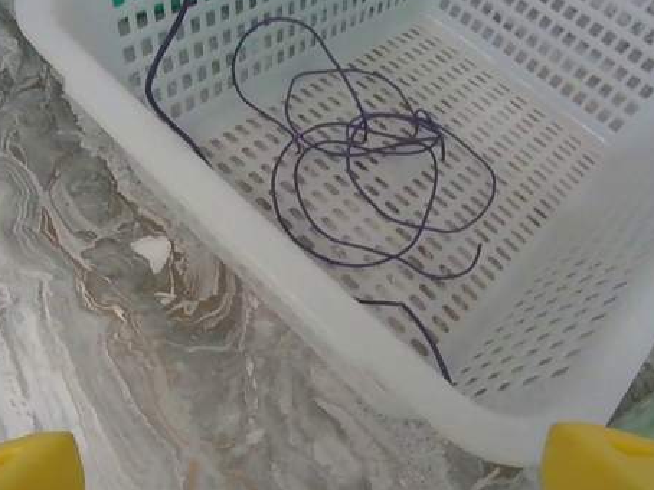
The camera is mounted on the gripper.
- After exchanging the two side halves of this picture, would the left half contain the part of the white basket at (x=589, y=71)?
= yes
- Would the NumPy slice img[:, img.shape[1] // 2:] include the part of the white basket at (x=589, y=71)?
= yes
